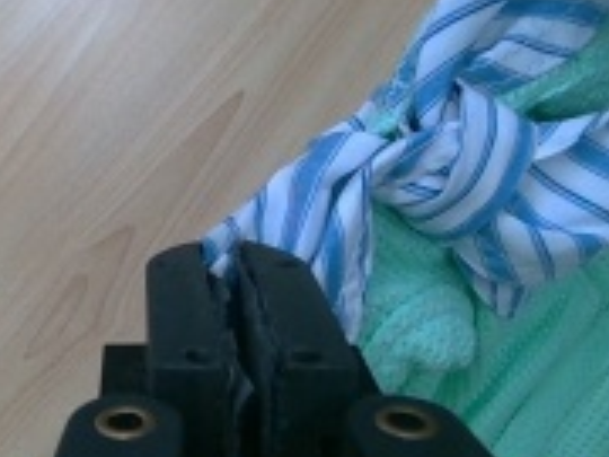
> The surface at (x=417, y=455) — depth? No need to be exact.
Roughly 0.07 m.
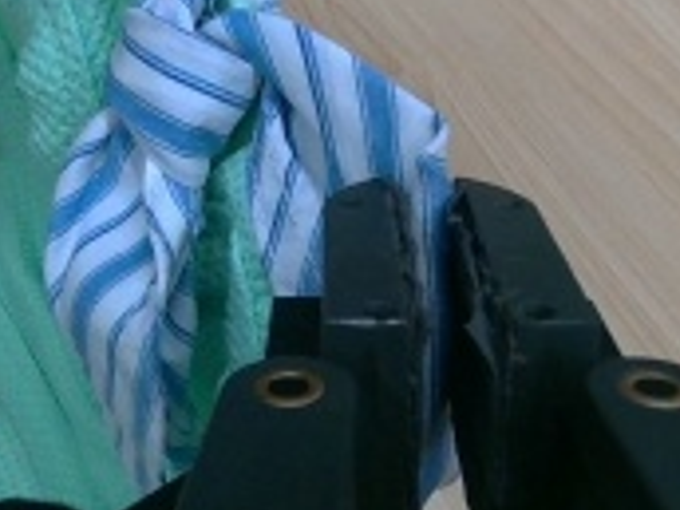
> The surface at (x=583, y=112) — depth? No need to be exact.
Roughly 0.29 m.
